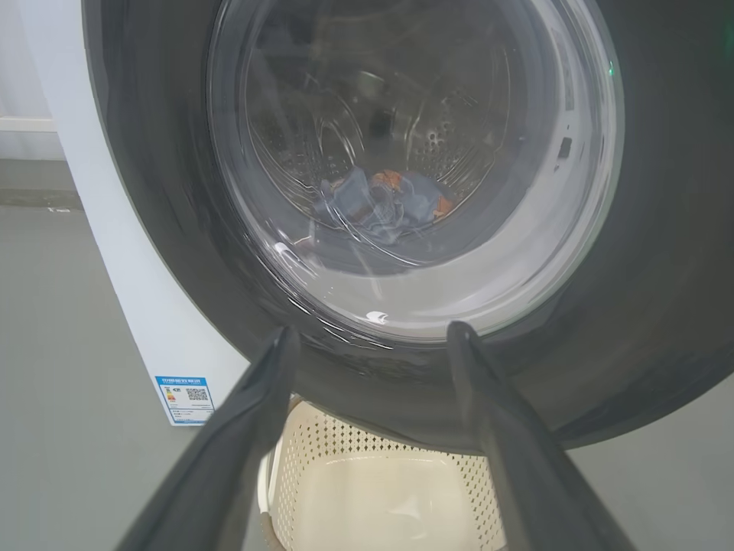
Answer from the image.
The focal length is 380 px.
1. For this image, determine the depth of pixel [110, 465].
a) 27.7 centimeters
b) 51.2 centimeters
b)
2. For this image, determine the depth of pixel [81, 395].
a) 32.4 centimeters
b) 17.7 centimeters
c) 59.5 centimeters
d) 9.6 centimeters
c)
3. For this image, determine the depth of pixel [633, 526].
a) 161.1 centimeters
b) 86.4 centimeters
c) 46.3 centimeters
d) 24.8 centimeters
c)
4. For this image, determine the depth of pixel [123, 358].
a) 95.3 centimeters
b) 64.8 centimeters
b)
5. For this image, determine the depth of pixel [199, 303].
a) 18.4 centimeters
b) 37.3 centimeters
b)
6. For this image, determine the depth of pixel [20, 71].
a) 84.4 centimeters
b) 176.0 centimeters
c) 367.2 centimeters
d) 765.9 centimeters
a)
